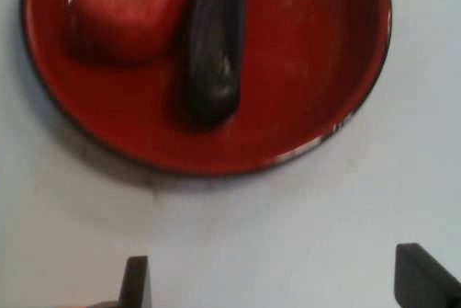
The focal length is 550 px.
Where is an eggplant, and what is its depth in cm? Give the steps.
Position in the image: (217, 35)
Opposite edges: (190, 36), (243, 40)
Apparent size = √((243 - 190)² + (40 - 36)²) = 53 px
True size ≈ 3.4 cm
Distance from the camera = focal length × true size / apparent size = 550 × 3.4 / 53 = 35.3 cm
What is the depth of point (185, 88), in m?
0.35
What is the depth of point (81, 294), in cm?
34.6
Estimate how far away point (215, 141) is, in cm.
37.3
